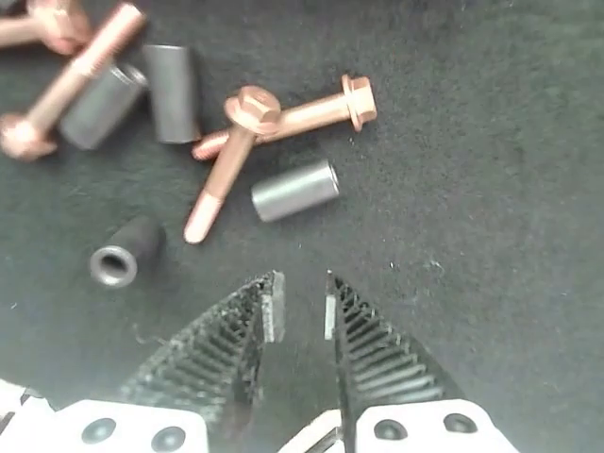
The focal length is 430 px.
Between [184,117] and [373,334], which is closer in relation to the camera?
[373,334]

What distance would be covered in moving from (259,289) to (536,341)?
0.564ft

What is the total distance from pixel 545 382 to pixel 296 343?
13.5 centimetres

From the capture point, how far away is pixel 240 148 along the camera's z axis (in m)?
0.18

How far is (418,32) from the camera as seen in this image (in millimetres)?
171

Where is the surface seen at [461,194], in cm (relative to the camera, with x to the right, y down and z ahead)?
(7.4, -1.2, 19.5)

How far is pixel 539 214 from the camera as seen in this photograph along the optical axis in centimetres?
19.6

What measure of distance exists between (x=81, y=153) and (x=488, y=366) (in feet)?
0.76

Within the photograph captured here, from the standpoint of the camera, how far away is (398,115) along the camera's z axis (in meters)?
0.18

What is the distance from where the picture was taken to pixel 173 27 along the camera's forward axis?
0.18 m

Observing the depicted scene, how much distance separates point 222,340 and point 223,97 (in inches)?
4.73

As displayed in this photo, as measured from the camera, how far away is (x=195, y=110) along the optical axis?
0.589ft

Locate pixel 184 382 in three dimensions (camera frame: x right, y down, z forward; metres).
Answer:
(-0.023, 0.033, 0.087)

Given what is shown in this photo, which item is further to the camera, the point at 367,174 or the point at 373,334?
the point at 367,174

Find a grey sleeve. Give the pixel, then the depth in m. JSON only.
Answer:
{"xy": [294, 189], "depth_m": 0.185}

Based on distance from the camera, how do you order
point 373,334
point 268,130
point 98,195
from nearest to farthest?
1. point 373,334
2. point 268,130
3. point 98,195

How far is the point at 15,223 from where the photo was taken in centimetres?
22.0

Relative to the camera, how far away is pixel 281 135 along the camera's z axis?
184mm
